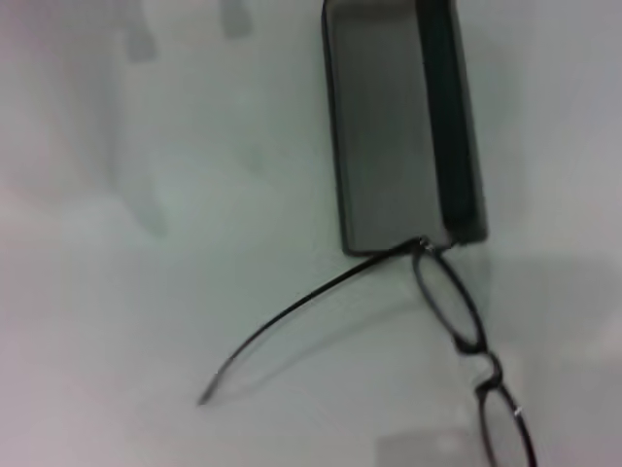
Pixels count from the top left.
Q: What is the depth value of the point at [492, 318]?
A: 0.36 m, roughly.
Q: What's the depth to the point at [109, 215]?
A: 0.35 m.
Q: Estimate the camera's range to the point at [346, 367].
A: Maybe 0.35 m.
